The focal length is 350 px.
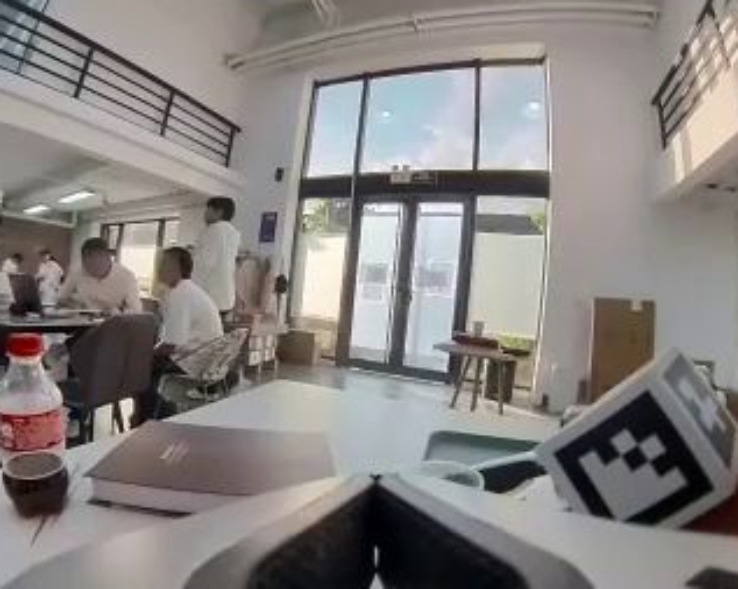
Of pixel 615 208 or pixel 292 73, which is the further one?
pixel 292 73

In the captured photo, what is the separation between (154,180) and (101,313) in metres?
3.127

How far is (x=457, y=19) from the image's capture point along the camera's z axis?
146.66 inches

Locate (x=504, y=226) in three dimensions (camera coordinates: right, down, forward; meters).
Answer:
(1.636, -0.826, 4.096)

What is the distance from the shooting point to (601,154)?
3.416 meters

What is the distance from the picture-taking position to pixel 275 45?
4.475 meters

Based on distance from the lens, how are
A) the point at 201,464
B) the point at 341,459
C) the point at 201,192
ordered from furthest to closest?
1. the point at 201,192
2. the point at 341,459
3. the point at 201,464

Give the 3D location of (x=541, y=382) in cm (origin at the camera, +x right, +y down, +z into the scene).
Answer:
(189.7, 96.4, 358.4)

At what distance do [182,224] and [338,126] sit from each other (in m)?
2.866

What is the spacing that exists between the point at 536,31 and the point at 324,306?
4.601 metres

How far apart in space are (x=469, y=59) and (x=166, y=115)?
4.054m

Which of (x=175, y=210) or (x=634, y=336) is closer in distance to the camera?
(x=634, y=336)

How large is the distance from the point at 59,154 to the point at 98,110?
81.4 centimetres

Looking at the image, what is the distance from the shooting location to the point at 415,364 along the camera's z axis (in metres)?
4.394

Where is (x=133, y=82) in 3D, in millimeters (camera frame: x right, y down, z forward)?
(-2754, -2535, 3350)

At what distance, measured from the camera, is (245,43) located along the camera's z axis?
15.593ft

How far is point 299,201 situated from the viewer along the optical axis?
4955mm

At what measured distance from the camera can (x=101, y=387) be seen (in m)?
1.188

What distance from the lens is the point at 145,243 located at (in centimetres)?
549.7

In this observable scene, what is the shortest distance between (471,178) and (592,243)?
1.630 meters

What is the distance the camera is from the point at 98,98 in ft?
10.074

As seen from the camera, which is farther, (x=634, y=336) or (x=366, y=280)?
(x=366, y=280)

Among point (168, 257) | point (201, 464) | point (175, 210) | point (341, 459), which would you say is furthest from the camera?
point (175, 210)
